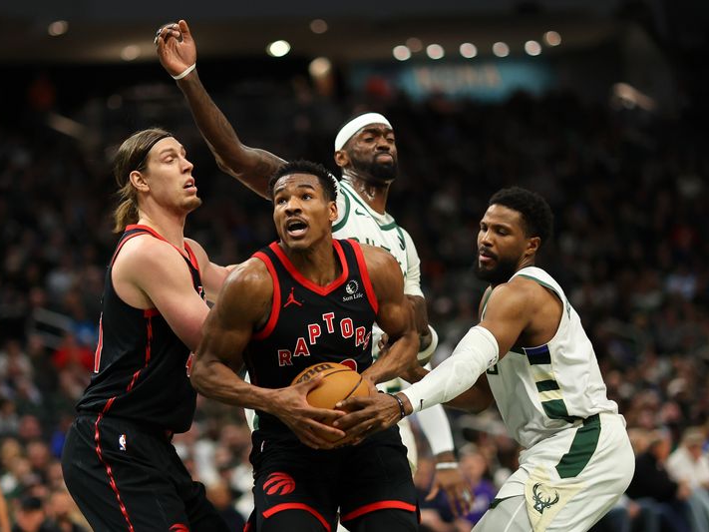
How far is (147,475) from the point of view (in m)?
5.02

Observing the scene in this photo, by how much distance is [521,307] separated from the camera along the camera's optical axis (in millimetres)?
5458

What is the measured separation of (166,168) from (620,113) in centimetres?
2336

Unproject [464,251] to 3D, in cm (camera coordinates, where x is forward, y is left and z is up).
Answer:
(2015, -189, 26)

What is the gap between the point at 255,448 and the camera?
523cm

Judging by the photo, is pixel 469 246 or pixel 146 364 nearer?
pixel 146 364

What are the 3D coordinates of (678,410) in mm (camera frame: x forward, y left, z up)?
(15288, -4247, -1895)

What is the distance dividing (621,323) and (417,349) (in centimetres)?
1439

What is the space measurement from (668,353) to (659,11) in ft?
34.0

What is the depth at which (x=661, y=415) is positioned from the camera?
15032mm

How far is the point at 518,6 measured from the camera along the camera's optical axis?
23.5 m

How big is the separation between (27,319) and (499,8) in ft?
40.7

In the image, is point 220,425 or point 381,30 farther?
point 381,30

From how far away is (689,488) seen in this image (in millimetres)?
11979

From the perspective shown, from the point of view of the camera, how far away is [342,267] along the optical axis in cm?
508

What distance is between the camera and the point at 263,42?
2635 centimetres

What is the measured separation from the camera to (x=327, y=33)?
2558 cm

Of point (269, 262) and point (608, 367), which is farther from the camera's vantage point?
point (608, 367)

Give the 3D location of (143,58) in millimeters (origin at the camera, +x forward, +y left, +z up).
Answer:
(27254, 4930, 4837)

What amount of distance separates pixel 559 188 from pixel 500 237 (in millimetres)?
17592

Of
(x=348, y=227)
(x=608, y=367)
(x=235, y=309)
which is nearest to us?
(x=235, y=309)

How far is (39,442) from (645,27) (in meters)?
18.0

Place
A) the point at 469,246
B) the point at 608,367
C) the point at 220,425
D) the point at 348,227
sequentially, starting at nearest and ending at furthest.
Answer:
1. the point at 348,227
2. the point at 220,425
3. the point at 608,367
4. the point at 469,246
